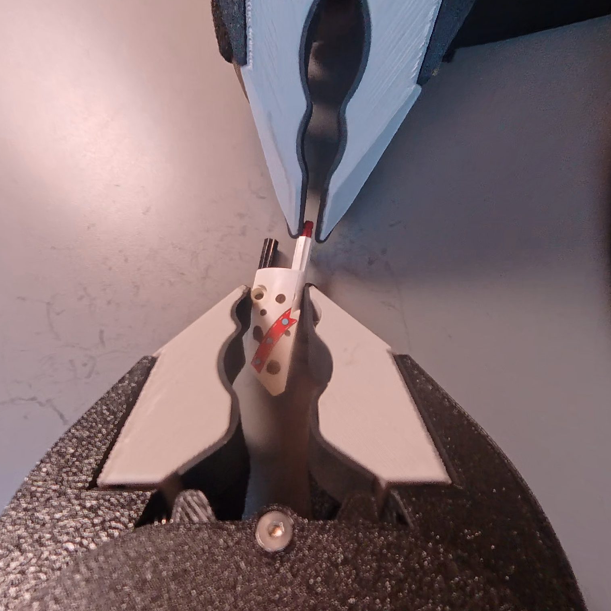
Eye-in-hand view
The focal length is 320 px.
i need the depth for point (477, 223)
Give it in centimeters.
Approximately 17.0 cm
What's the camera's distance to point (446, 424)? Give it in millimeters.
Approximately 76 mm
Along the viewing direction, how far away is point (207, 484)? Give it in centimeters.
Approximately 6.4 cm
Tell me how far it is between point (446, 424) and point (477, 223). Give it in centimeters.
Approximately 12.7 cm
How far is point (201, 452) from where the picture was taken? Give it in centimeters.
Approximately 6.5 cm
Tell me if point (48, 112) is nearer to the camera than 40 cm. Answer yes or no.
Yes
